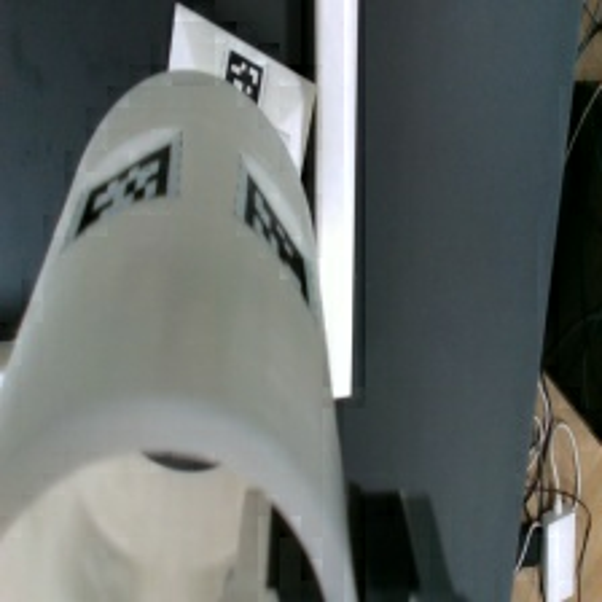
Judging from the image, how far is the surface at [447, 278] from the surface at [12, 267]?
around 28.9 cm
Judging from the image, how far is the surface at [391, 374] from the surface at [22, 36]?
around 26.4 cm
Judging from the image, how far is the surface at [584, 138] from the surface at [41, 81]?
around 120.1 cm
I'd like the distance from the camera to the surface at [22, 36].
around 25.0 cm
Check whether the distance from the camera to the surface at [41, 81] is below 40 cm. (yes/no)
yes
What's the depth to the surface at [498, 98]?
around 28.0 cm
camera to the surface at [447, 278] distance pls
around 29.9 cm
